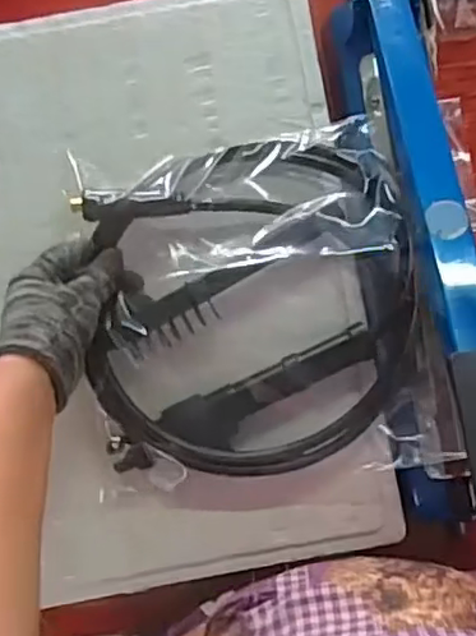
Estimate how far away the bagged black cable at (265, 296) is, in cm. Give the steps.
Opposite edges: (67, 152), (453, 476)
Actual span ~ 35.6 cm
Span in pixels = sqrt((453 - 67)**2 + (476 - 152)**2) = 504 px
Focal length ~ 750 px
Distance = focal length * actual span / span in pixels = 750 * 35.6 / 504 = 53.0 cm
